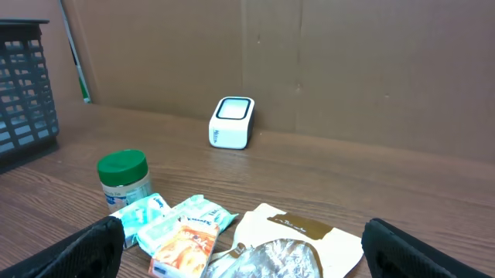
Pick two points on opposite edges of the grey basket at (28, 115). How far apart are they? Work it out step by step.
Physical size ~ 24.7 cm
Edge pixels: (29, 20), (29, 146)
Size in pixels = 146 - 20 = 126 px
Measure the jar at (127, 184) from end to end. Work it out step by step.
Physical size ~ 8.1 cm
Edge pixels: (118, 151), (132, 202)
Size in pixels = sqrt((132 - 118)**2 + (202 - 151)**2) = 53 px
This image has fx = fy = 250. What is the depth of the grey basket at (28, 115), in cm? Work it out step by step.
Distance from the camera = focal length * physical size / size in pixels = 250 * 24.7 / 126 = 49.0 cm
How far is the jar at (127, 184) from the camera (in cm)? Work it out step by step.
Distance from the camera = focal length * physical size / size in pixels = 250 * 8.1 / 53 = 38.2 cm
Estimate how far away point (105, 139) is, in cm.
64.1
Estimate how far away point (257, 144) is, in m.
0.59
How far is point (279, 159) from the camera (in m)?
0.53
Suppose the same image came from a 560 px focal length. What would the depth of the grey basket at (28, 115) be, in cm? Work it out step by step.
Distance from the camera = focal length * physical size / size in pixels = 560 * 24.7 / 126 = 109.8 cm
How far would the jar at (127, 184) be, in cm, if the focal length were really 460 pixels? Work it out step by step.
Distance from the camera = focal length * physical size / size in pixels = 460 * 8.1 / 53 = 70.3 cm
